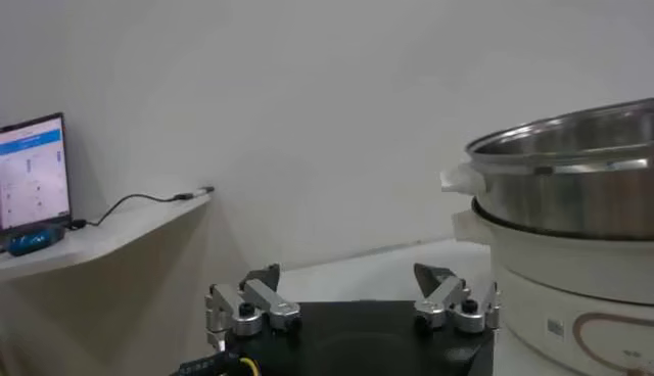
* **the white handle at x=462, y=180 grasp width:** 5 cm
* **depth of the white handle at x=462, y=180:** 37 cm
